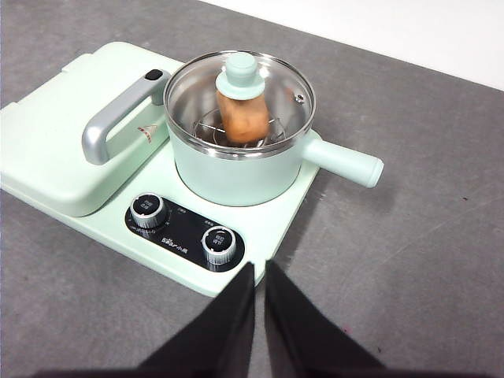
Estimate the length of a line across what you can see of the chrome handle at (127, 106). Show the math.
Real span ≈ 13.1 cm
Edge pixels: (85, 155), (160, 70)
Apparent span = √((160 − 85)² + (155 − 70)²) = 113 px
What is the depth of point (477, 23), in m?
0.595
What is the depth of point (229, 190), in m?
0.370
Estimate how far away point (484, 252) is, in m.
0.436
